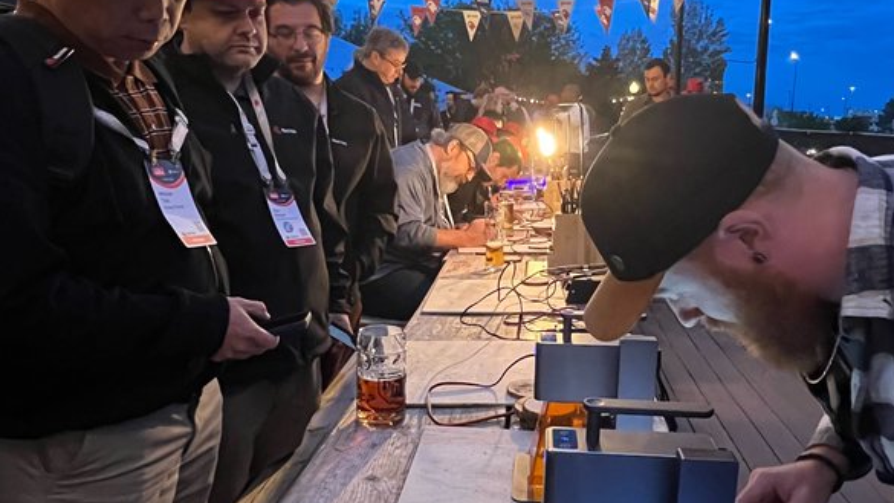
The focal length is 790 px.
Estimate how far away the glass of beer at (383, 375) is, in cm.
192.5
